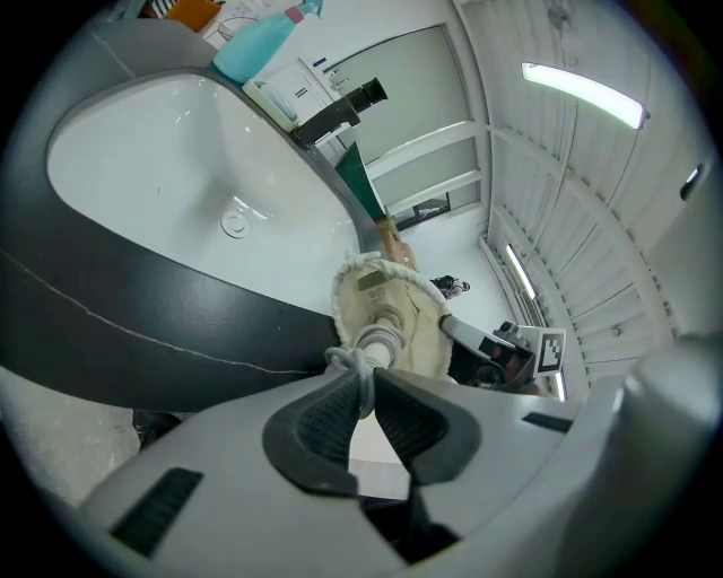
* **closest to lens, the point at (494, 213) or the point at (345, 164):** point at (345, 164)
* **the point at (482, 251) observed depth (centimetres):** 407
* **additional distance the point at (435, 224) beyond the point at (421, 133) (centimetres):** 152
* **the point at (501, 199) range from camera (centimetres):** 266
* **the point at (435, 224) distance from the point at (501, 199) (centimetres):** 151
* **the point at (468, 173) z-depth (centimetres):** 255
